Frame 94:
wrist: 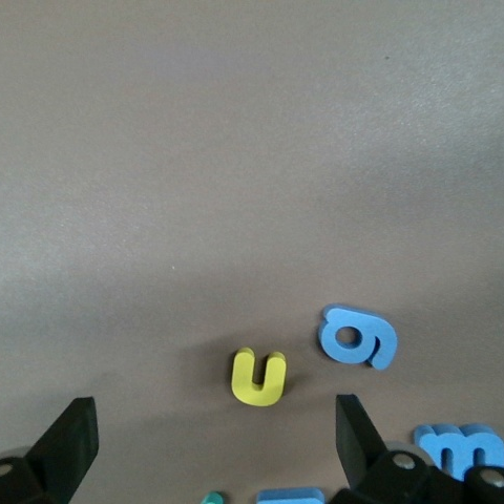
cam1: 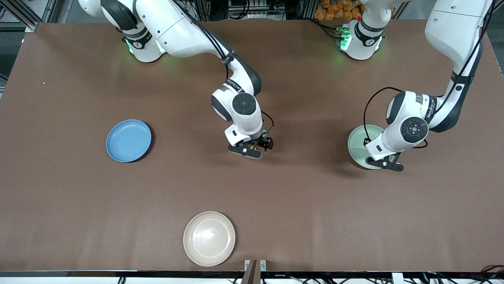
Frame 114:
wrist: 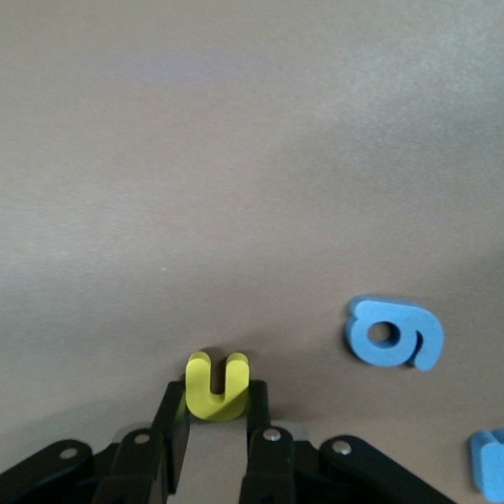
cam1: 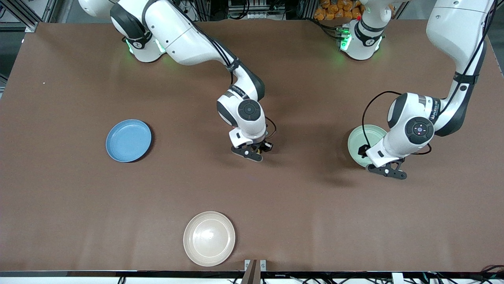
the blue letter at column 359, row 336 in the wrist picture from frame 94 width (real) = 24 mm.
